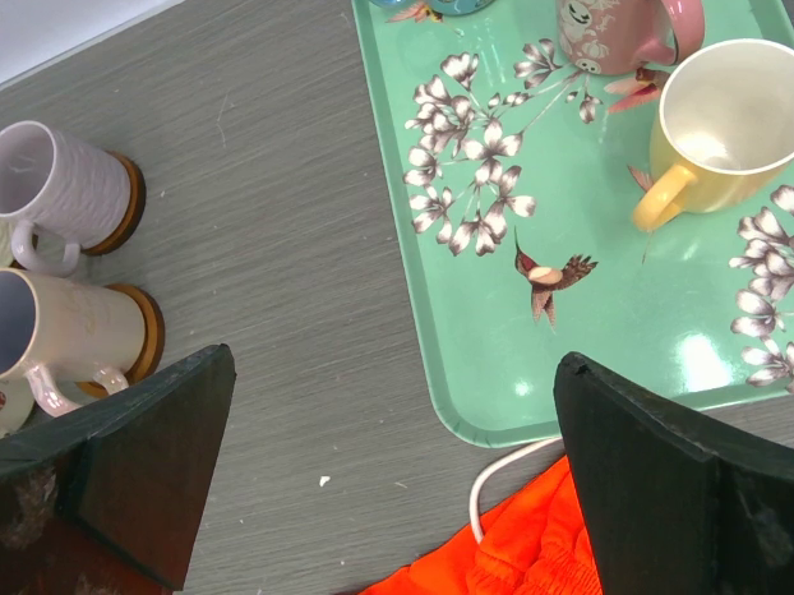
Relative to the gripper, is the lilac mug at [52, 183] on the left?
Yep
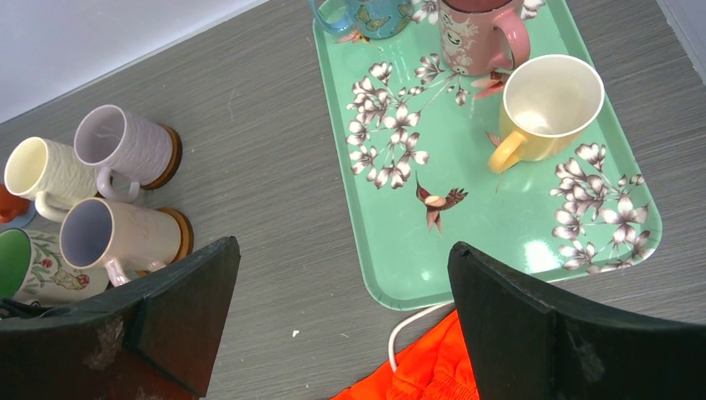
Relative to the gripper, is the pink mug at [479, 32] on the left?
Nope
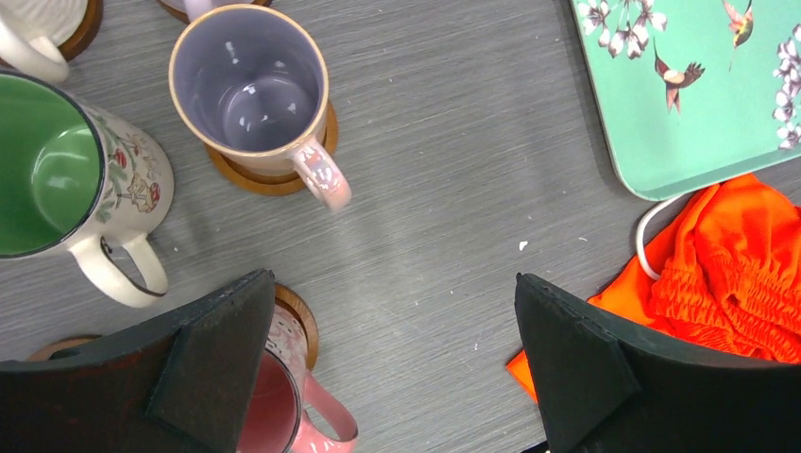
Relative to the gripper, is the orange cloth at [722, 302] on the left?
Nope
